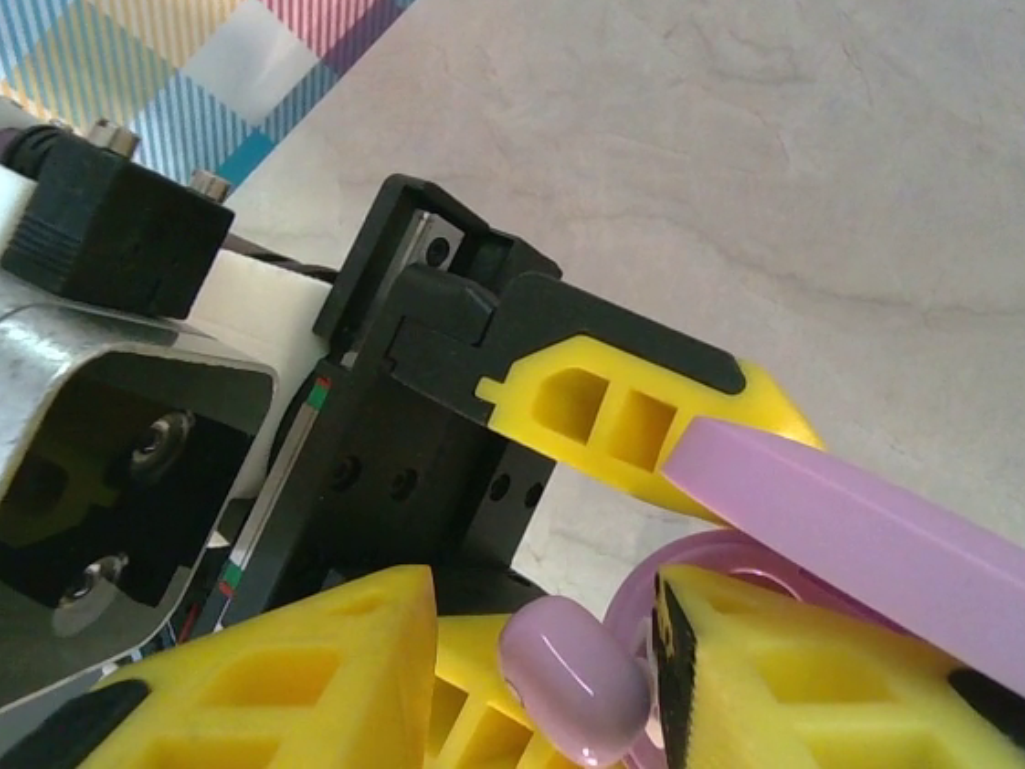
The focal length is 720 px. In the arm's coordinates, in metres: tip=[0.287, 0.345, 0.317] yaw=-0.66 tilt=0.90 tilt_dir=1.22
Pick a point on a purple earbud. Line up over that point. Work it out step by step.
Purple earbud: pixel (569, 693)
Going straight down, the gripper lands at: (543, 603)
Offset right in the picture ~ 0.004 m
Offset up in the picture ~ -0.011 m
Picture right, in the arm's axes = (cos(yaw), sin(yaw)) = (cos(-0.66), sin(-0.66)) = (0.790, -0.613)
Picture up, in the arm's axes = (-sin(yaw), cos(yaw)) = (0.613, 0.790)
Move = offset right * picture right + offset up * picture up = 0.004 * (0.790, -0.613) + (-0.011) * (0.613, 0.790) = (-0.004, -0.011) m
New position = tip + move = (0.287, 0.345) + (-0.004, -0.011) = (0.283, 0.334) m
Length of the move = sqrt((-0.004)**2 + (-0.011)**2) = 0.012 m
Already lined up (within 0.02 m)? 0.012 < 0.02, so yes
